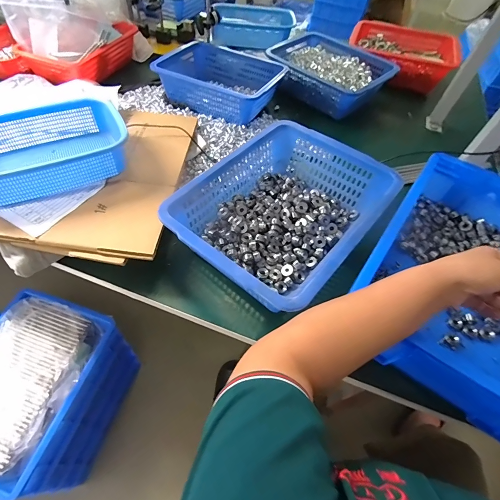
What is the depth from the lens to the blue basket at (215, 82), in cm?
82.5
